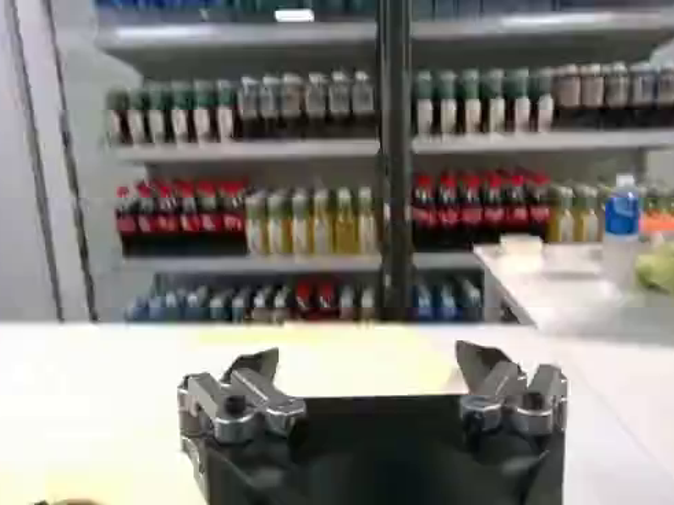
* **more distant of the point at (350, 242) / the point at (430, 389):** The point at (350, 242).
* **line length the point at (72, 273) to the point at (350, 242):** 5.0 feet.
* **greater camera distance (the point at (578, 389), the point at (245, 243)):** The point at (245, 243).
